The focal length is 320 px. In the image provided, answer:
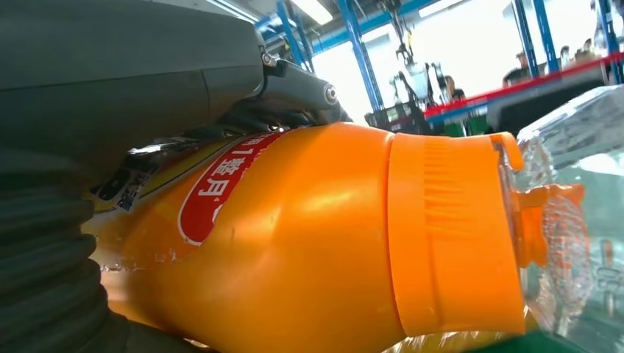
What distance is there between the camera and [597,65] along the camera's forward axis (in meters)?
2.049
